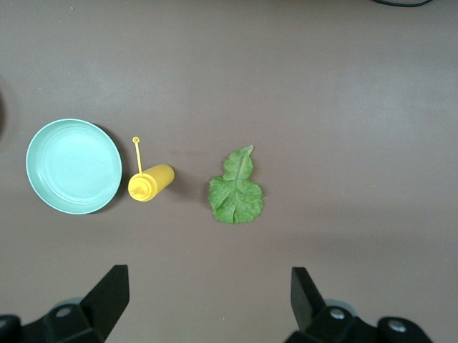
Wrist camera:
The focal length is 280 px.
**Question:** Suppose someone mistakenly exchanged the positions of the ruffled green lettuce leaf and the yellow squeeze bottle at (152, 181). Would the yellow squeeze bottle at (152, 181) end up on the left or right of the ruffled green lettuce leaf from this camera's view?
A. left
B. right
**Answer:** B.

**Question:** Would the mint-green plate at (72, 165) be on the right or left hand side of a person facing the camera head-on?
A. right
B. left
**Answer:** A.

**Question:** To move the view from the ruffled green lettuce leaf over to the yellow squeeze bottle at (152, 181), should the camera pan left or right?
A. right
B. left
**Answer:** B.

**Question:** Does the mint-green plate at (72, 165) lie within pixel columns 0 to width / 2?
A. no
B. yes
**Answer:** B.

